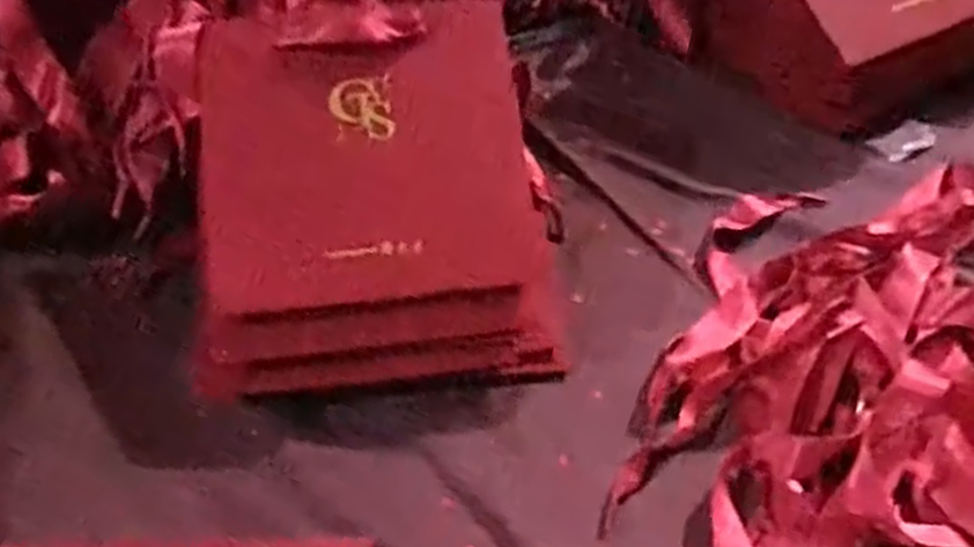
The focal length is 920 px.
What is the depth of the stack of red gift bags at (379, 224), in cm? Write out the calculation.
Edges: (424, 6), (424, 379)
True size ≈ 16.6 cm
Apparent size = 379 − 6 = 373 px
Distance = focal length × true size / apparent size = 920 × 16.6 / 373 = 40.9 cm
